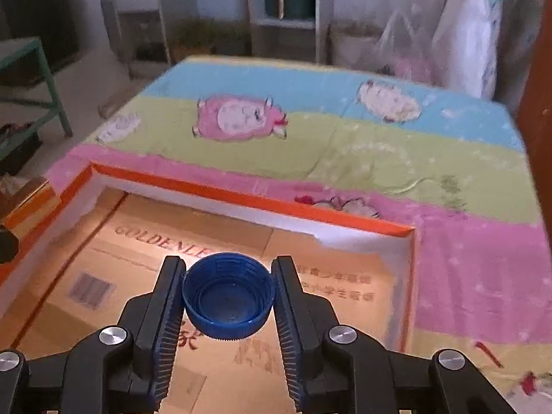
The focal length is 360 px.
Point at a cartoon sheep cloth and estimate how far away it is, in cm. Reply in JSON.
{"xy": [226, 117], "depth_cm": 44.5}
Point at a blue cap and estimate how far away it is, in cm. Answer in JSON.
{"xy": [229, 291], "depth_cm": 11.8}
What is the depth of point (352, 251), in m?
0.267
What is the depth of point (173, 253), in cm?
28.4
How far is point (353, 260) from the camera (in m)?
0.259
